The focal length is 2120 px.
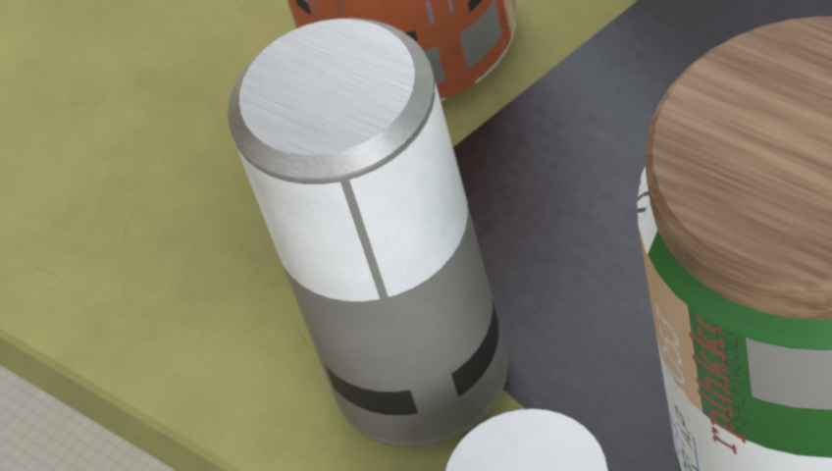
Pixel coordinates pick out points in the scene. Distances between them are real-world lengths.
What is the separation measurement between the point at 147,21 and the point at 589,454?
272 mm

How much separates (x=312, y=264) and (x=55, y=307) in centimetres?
15.6

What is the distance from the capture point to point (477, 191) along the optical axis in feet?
2.213

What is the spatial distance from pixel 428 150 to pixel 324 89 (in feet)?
0.099

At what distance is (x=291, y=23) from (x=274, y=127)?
0.709 ft

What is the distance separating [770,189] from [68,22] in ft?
1.171

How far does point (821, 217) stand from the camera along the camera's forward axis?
0.464m

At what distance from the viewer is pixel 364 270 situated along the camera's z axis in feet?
1.796

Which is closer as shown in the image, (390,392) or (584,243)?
(390,392)

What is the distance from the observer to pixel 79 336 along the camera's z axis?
2.196 feet

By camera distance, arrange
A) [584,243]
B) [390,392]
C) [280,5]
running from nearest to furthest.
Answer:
[390,392] < [584,243] < [280,5]

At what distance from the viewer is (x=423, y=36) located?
2.194 feet

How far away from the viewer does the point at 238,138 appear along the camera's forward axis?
529 mm

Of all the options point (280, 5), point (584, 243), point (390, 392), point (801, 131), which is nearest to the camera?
point (801, 131)

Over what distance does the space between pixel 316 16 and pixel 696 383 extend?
0.218 meters

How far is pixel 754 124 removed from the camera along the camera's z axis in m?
0.483

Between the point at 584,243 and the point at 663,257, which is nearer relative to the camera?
the point at 663,257

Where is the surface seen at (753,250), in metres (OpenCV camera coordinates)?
(0.073, 0.003, 0.462)

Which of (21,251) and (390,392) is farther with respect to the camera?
(21,251)

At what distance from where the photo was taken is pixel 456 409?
606 millimetres

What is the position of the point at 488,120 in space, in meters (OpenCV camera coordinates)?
(0.024, -0.038, 0.692)

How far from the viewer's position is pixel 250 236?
0.681 meters

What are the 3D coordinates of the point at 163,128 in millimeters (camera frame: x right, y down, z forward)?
(-86, -36, 717)
